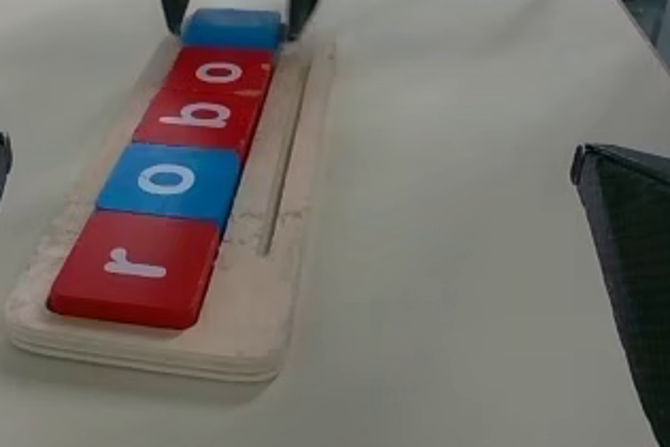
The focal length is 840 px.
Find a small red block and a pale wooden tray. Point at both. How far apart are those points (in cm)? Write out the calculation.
Small red block: pixel (137, 269), depth ≈ 17.3 cm
Pale wooden tray: pixel (241, 335), depth ≈ 16.3 cm
Gap in the image plane ≈ 2.4 cm
Depth gap = 17.3 - 16.3 = 1.0 cm
Total distance = √(gap in the image plane² + depth gap²) = √(2.4² + 1.0²) = 2.6 cm
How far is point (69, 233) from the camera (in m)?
0.190
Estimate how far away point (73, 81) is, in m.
0.271
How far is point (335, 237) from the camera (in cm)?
20.5
